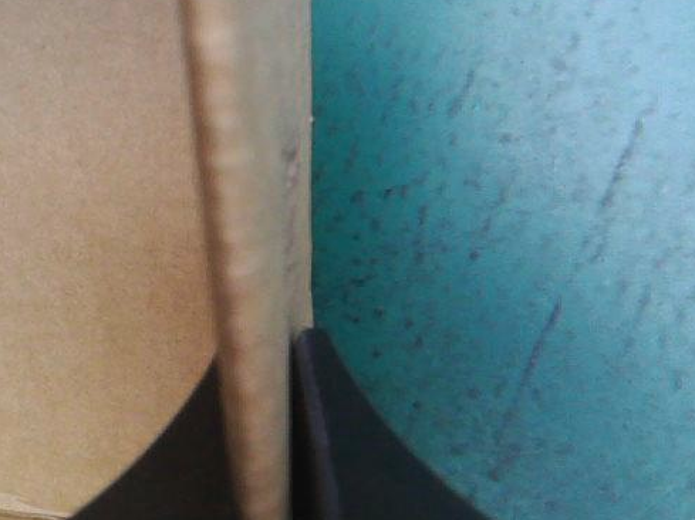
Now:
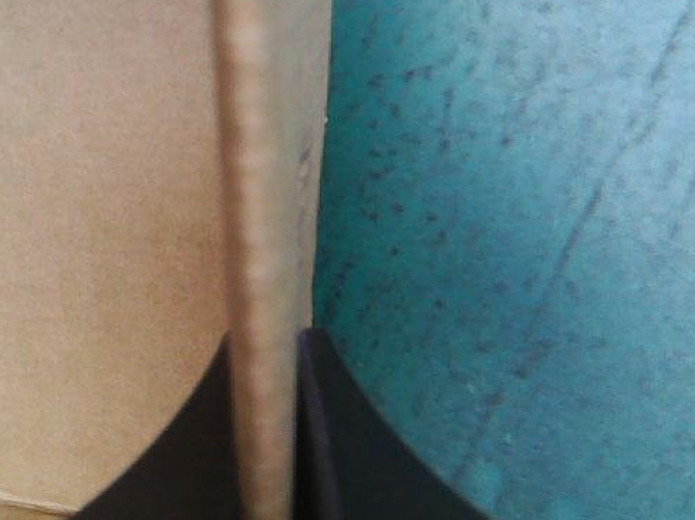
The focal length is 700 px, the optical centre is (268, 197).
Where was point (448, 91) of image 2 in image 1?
[422, 210]
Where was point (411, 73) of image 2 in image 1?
[389, 193]
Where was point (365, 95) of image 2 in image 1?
[349, 212]
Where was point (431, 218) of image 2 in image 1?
[408, 325]
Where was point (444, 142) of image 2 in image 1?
[418, 256]
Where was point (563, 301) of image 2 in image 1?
[529, 408]
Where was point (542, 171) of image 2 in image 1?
[507, 285]
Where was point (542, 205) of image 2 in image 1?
[507, 316]
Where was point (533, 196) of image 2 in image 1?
[500, 308]
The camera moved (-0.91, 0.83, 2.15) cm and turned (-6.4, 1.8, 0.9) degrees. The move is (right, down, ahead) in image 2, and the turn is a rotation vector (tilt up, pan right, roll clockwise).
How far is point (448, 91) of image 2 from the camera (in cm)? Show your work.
Match in image 1: (422, 210)
Lens distortion: small
Without the rotation = (422, 210) rotated by (6.4, -1.8, -0.9) degrees = (399, 130)
Shift in x = 399 - 448 = -49 px
Pixels from centre = 399 - 268 = 131 px
Depth = (focal length * move right - pixels from centre * move ahead) / shift = (700 * (-0.91) - 131 * 2.15) / (-49) = (-637 - 281.65) / (-49) = -918.65 / (-49) = 18.7 cm
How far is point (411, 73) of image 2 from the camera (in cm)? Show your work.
Match in image 1: (389, 193)
Lens distortion: small
Without the rotation = (389, 193) rotated by (6.4, -1.8, -0.9) degrees = (367, 113)
Shift in x = 367 - 411 = -44 px
Pixels from centre = 367 - 268 = 99 px
Depth = (focal length * move right - pixels from centre * move ahead) / shift = (700 * (-0.91) - 99 * 2.15) / (-44) = (-637 - 212.85) / (-44) = -849.85 / (-44) = 19.3 cm
